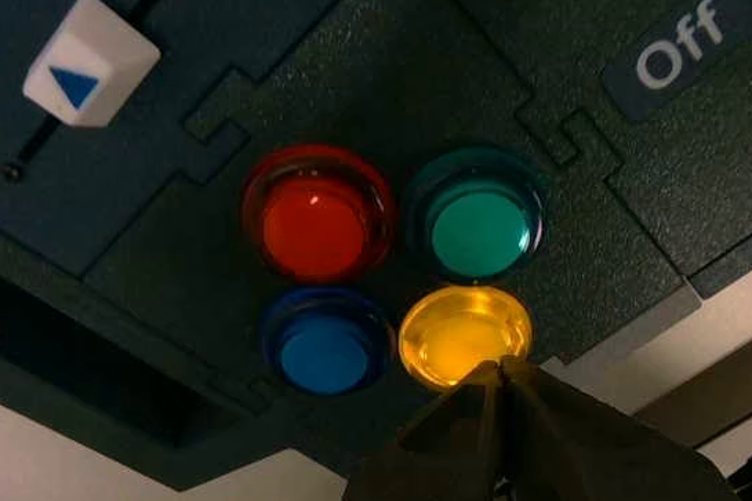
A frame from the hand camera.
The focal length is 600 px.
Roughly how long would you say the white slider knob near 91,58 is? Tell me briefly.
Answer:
Around 0.8 inches long.
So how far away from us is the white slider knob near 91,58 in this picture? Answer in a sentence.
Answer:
I'd estimate 3.7 inches.
